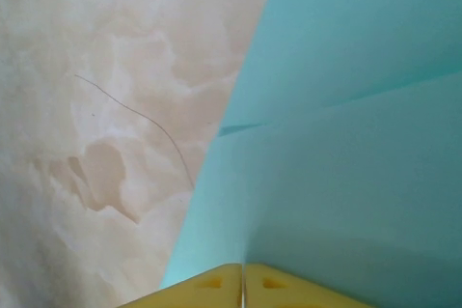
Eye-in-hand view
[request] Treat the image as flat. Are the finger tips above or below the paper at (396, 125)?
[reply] Below.
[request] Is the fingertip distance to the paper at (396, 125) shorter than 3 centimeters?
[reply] Nope.
